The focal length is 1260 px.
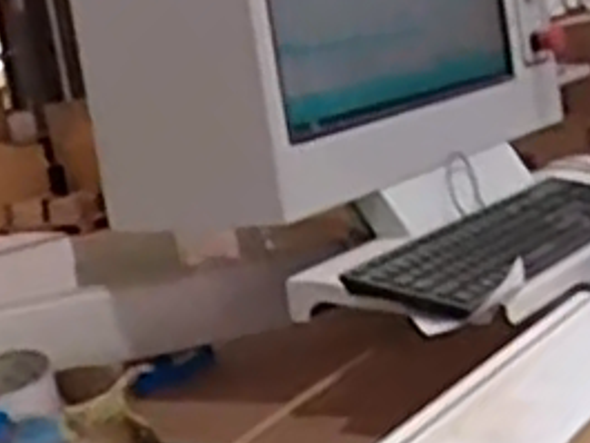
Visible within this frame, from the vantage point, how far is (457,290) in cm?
101.8

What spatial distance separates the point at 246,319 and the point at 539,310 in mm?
421

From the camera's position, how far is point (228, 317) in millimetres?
1348

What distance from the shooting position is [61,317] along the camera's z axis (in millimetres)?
1301

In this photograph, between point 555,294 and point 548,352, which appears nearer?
point 548,352

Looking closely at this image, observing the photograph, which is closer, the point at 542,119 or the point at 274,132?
the point at 274,132

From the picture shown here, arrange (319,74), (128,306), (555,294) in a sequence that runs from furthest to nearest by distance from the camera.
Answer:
1. (128,306)
2. (319,74)
3. (555,294)

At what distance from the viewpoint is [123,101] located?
1250 mm

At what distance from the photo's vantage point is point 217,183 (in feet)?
4.015

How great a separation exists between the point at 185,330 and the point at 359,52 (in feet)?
1.135

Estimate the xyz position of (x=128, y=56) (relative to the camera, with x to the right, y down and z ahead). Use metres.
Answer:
(-0.164, -0.161, 1.224)

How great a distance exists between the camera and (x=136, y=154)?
1267 millimetres

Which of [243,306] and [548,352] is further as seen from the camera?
[243,306]

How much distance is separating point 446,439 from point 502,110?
27.66 inches

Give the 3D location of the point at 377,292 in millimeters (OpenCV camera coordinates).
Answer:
(67, 58, 1037)

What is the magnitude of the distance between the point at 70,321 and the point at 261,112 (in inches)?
12.74

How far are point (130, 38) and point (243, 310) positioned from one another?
1.049 feet

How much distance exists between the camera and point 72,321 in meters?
1.300

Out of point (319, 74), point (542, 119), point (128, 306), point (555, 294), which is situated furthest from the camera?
point (542, 119)

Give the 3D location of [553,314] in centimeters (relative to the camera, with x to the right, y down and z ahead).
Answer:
(20.9, 7.5, 103.8)

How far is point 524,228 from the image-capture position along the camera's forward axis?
118.5 cm

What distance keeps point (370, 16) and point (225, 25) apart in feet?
0.463

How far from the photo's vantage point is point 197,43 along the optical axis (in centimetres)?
117.1
